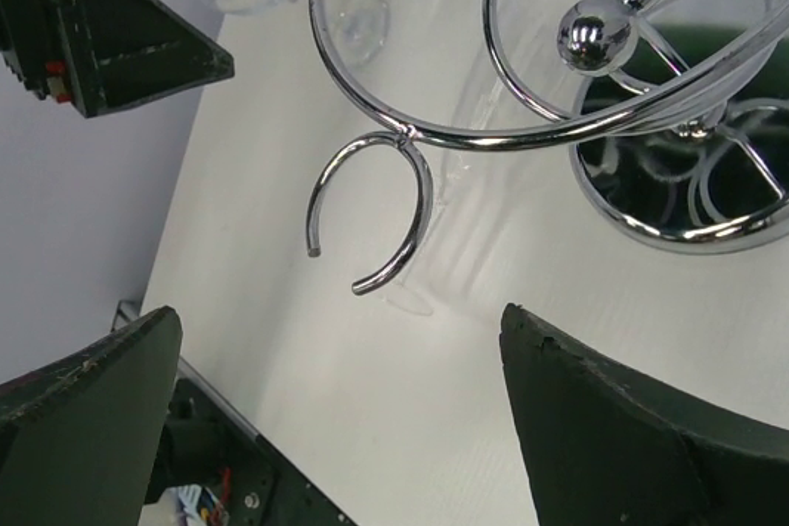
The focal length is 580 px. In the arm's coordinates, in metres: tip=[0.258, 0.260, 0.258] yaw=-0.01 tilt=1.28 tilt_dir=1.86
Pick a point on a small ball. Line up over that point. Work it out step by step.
Small ball: pixel (599, 28)
Where the gripper would land: (656, 368)
Gap right in the picture: about 0.079 m (measured parallel to the ground, though from here the point appears left of the landing spot)
Gap up in the picture: about 0.040 m
Picture right, in the arm's axes = (cos(yaw), sin(yaw)) = (cos(-0.01), sin(-0.01)) = (1.000, -0.010)
Picture up, in the arm's axes = (-sin(yaw), cos(yaw)) = (0.010, 1.000)
Move = gap right * picture right + gap up * picture up = 0.079 * (1.000, -0.010) + 0.040 * (0.010, 1.000) = (0.079, 0.039) m
Goal = tip + move = (0.258, 0.260) + (0.079, 0.039) = (0.337, 0.299) m
Distance to move = sqrt(0.079^2 + 0.039^2) = 0.088 m
Lined up before the move (within 0.02 m)? 0.088 >= 0.02, so no
